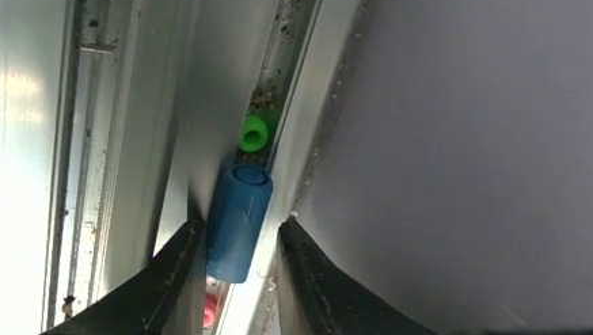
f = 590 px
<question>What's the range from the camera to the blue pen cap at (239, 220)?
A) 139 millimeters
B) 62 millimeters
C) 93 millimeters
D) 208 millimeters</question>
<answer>A</answer>
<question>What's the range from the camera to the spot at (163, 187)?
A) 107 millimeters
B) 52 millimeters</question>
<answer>A</answer>
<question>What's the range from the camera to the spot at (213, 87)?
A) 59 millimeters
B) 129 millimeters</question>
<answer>B</answer>
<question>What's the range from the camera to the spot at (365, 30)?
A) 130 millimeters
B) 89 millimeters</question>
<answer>A</answer>
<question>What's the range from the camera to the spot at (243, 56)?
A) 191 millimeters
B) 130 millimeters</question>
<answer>B</answer>
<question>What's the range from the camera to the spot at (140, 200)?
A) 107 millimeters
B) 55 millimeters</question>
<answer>A</answer>
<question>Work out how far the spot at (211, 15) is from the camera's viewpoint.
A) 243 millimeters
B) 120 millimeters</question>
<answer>B</answer>
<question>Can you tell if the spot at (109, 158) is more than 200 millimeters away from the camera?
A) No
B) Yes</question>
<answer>A</answer>
